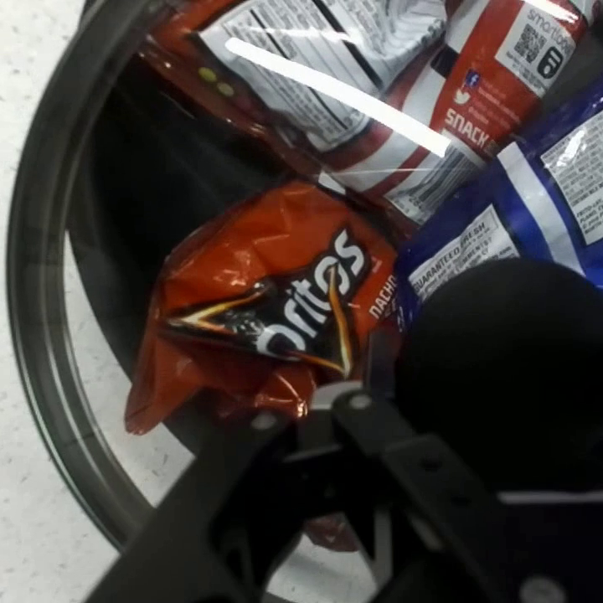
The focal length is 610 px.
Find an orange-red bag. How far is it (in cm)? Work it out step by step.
Location: (271, 300)
Edges: (148, 315), (393, 289)
Apparent size = √((393 - 148)² + (315 - 289)²) = 246 px
Physical size ≈ 8.9 cm
Depth = focal length · physical size / apparent size = 610 · 8.9 / 246 = 22.1 cm
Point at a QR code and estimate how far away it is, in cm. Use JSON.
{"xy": [532, 40], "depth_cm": 21.7}
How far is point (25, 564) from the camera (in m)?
0.294
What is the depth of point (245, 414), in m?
0.119
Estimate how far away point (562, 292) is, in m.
0.151
